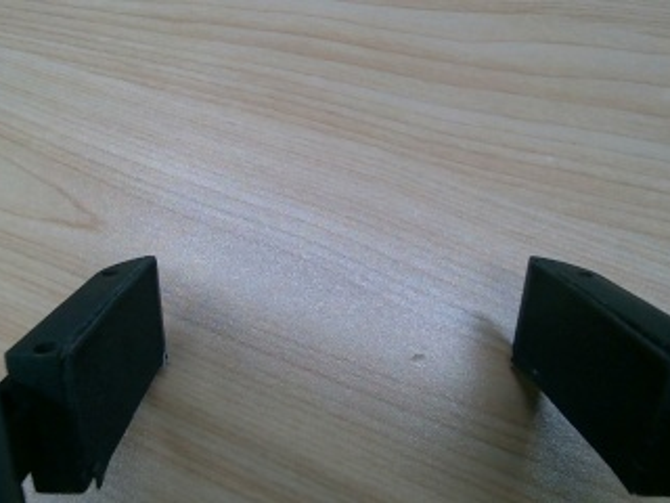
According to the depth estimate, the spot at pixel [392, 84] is 14.5 cm from the camera.
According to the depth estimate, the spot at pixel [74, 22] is 15.0 cm from the camera.
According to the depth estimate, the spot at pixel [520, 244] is 12.0 cm from the camera.
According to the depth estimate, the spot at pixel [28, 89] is 13.4 cm from the camera.
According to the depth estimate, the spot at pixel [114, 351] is 6.9 cm from the camera.
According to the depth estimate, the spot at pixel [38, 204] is 11.5 cm from the camera.
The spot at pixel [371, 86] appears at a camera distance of 14.4 cm.
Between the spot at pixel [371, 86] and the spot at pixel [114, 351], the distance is 11.1 cm.
